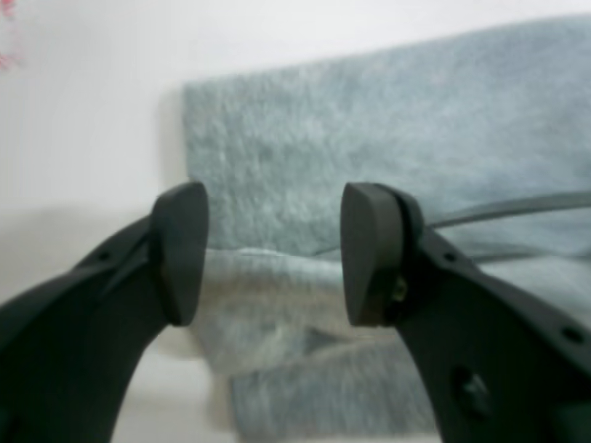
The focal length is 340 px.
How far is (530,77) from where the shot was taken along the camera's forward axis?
0.168 metres

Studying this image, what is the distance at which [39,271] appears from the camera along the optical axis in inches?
8.36

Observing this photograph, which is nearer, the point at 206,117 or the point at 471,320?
the point at 471,320

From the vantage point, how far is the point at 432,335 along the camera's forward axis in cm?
8.1

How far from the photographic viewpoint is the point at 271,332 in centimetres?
19.0

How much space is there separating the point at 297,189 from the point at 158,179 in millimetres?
82

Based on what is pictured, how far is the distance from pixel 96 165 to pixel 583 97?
26.3 cm

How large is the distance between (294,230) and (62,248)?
0.151 metres

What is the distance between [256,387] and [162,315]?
132 millimetres

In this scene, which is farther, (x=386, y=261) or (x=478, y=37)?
(x=478, y=37)

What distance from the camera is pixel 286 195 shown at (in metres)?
0.186

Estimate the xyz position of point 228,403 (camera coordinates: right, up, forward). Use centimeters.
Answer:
(-4.3, -11.4, 20.7)

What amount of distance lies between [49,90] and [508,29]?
0.254 meters

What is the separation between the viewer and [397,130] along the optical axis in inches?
6.97

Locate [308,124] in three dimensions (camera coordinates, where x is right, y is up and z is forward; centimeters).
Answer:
(0.7, 5.2, 18.0)

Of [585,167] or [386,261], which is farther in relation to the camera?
[585,167]

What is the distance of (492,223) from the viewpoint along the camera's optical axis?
17.3 cm

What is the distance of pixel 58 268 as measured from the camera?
21.0 centimetres

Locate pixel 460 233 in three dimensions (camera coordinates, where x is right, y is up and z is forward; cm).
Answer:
(8.4, -0.6, 17.4)

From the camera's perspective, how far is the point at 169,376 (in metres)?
0.211

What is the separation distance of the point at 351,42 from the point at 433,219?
10.1cm
